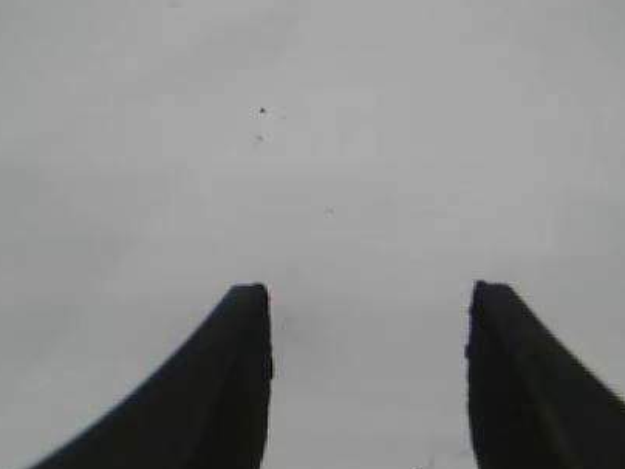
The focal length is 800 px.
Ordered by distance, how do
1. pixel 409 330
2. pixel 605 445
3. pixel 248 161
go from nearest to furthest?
pixel 605 445
pixel 409 330
pixel 248 161

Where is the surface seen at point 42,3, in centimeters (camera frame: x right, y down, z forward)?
(-17.1, -14.7, 51.3)

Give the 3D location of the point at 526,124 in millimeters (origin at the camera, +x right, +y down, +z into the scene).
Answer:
(117, -60, 426)

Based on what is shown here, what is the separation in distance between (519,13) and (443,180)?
138 millimetres

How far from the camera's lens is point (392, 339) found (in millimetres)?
367

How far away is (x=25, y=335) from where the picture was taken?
39.3 centimetres

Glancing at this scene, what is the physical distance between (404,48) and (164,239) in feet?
0.589

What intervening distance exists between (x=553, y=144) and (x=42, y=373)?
27.5 centimetres

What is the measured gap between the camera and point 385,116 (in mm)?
440

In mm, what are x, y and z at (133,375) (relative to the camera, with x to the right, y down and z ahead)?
(-80, 63, 376)

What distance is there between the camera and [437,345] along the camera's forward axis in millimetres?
362

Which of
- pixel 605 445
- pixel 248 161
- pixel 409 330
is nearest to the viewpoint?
pixel 605 445

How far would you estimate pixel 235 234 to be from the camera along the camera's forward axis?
409 mm

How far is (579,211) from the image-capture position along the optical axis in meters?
0.391

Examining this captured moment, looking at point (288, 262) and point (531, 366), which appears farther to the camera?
point (288, 262)

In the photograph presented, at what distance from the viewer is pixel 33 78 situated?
1.574 ft

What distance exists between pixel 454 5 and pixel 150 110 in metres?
0.195

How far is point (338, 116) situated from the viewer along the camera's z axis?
0.444m

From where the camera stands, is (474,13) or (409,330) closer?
(409,330)

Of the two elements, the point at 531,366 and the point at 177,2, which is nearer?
the point at 531,366

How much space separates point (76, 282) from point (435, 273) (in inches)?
6.88

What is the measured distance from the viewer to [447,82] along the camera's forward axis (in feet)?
1.473

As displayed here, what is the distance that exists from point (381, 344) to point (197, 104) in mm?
183
